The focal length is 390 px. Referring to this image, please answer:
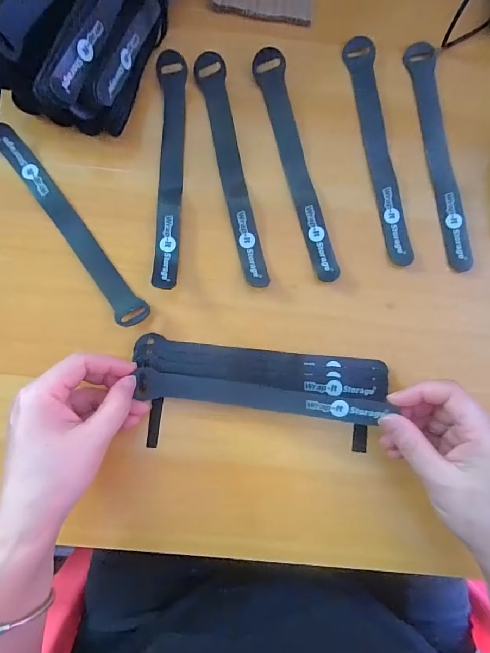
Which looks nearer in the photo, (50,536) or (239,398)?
(50,536)

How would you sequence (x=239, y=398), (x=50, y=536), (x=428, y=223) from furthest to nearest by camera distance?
(x=428, y=223) > (x=239, y=398) > (x=50, y=536)

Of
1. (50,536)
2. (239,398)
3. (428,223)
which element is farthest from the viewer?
(428,223)

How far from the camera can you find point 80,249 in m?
0.32

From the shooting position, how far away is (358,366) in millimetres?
315

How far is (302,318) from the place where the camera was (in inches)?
12.43

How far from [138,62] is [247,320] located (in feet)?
0.75

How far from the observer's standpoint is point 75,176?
0.33 meters

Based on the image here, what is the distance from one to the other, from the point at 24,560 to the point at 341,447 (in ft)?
0.74

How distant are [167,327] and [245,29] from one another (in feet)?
0.92

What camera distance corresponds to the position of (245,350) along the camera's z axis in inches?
12.33

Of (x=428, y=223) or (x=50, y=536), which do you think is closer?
(x=50, y=536)

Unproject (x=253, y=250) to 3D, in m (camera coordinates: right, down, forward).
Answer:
(0.007, -0.063, 0.324)

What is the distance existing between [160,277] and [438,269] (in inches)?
9.17

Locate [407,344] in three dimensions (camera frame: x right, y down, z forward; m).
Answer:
(0.133, 0.015, 0.321)

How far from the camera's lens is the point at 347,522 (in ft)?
1.00

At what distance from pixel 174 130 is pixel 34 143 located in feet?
0.39

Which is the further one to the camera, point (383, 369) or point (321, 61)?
point (321, 61)

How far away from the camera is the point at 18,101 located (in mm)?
320

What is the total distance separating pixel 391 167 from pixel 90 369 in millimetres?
296

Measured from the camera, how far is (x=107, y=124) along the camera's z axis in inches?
12.21

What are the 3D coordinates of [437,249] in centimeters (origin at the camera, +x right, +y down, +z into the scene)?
(16.5, -6.6, 33.6)

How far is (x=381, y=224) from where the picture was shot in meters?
0.34
